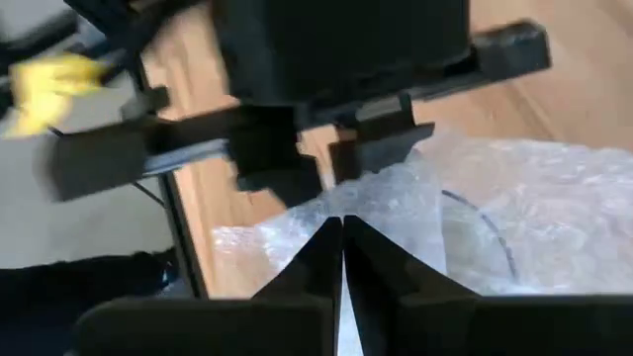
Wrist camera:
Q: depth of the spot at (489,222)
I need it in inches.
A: 9.2
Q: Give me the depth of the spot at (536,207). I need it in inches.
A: 9.2
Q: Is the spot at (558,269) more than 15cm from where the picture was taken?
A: Yes.
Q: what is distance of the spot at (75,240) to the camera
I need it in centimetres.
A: 124.7
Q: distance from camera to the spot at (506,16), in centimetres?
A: 29.0
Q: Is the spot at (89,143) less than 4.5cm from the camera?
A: No.
